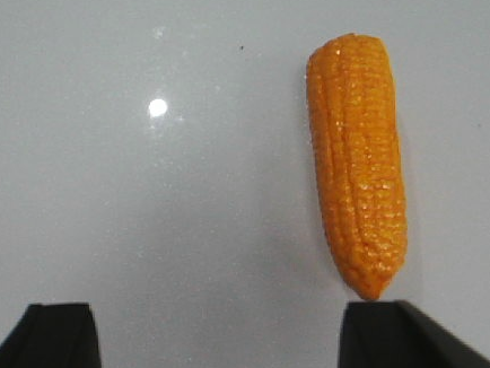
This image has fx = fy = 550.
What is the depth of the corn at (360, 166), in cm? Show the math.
Actual span ≈ 3.9 cm
Endpoints: (317, 171), (400, 163)
Span in the image = √((400 - 317)² + (171 - 163)²) = 83 px
Depth = focal length × actual span / span in the image = 550 × 3.9 / 83 = 25.8 cm
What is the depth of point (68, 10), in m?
0.369
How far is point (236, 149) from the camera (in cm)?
31.7
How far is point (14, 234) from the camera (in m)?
0.317
